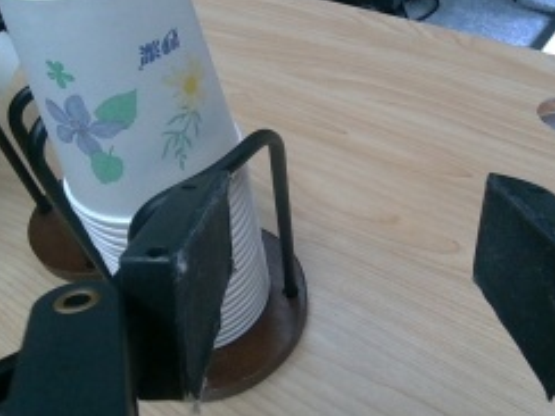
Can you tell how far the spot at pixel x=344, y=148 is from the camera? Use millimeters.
363 mm.

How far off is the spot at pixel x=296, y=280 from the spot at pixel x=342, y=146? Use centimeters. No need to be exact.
I'd say 13 cm.

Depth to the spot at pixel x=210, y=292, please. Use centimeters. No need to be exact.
9 cm from the camera.

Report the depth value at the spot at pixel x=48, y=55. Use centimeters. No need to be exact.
It's about 14 cm away.

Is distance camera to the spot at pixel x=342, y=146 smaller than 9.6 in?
No.

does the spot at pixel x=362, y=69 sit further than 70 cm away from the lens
No.

